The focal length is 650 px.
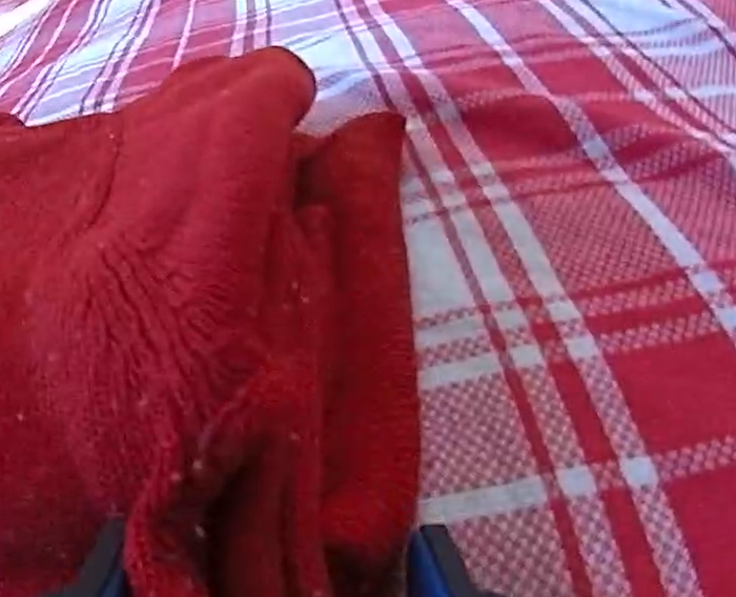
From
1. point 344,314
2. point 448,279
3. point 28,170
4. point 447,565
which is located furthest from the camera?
point 28,170

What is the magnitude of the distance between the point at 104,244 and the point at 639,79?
0.22m

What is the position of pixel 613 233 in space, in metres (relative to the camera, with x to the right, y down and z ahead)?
(0.072, -0.020, 0.178)

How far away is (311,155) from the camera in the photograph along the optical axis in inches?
8.44

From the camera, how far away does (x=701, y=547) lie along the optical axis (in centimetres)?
10.6

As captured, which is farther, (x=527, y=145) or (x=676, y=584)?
(x=527, y=145)

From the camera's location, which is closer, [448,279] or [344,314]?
[344,314]

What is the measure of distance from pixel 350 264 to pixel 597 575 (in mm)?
102

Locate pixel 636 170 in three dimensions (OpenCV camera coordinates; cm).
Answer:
(8.9, -4.3, 19.6)

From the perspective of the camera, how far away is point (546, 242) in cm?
18.2

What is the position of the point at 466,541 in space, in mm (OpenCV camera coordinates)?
(21, 48, 121)

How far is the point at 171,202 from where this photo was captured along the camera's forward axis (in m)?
0.15

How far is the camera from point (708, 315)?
14.8 centimetres

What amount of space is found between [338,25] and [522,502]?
0.29 m

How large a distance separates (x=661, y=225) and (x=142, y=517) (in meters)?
0.16

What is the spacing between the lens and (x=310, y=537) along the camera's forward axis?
0.11 meters

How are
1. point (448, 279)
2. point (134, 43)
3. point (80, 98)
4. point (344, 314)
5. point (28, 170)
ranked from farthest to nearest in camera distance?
point (134, 43) > point (80, 98) > point (28, 170) > point (448, 279) > point (344, 314)

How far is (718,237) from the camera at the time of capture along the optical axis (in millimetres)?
168

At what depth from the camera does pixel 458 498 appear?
0.13 metres

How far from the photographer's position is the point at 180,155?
0.17m

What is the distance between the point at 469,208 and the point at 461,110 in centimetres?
6.0

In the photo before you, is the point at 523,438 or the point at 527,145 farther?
the point at 527,145
